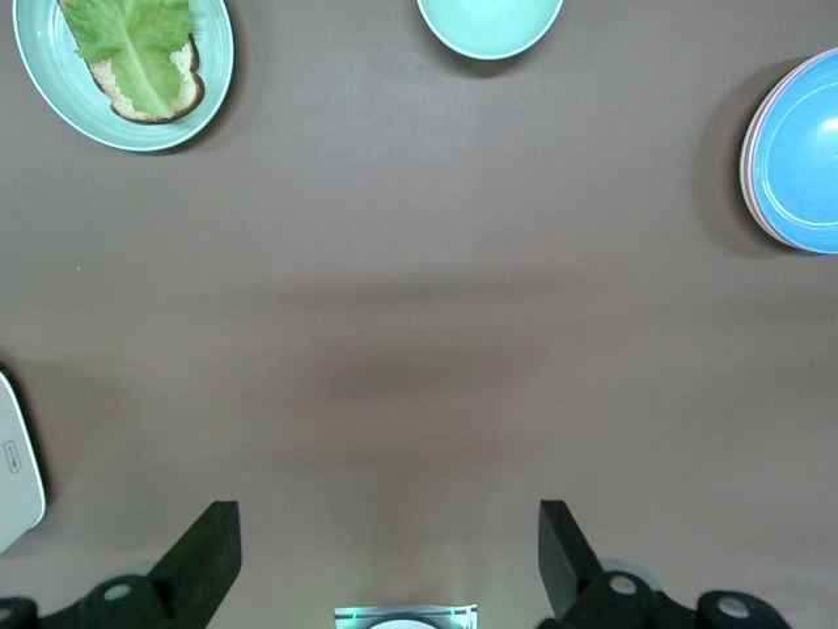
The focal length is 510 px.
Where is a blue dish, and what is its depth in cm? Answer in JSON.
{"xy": [801, 157], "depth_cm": 51.5}
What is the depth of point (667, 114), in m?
0.514
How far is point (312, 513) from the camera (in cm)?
63.9
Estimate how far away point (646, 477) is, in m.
0.631
